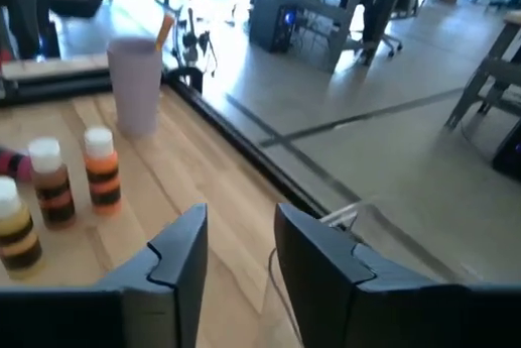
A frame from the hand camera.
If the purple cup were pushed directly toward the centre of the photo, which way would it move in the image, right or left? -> right
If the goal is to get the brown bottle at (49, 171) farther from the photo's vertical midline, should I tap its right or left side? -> right
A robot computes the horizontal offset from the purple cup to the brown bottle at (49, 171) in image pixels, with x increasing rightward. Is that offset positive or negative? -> negative
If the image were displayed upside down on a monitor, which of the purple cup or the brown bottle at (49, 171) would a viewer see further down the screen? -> the purple cup
